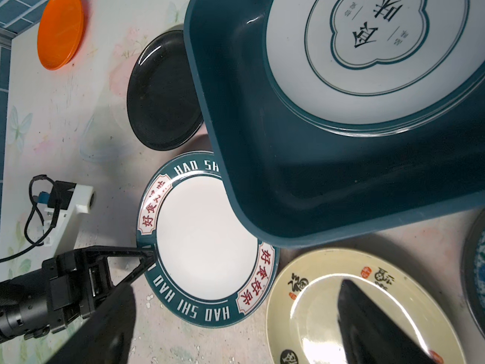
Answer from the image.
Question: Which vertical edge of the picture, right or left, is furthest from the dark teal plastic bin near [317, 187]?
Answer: left

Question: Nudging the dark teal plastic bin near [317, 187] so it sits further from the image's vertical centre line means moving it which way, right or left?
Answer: right

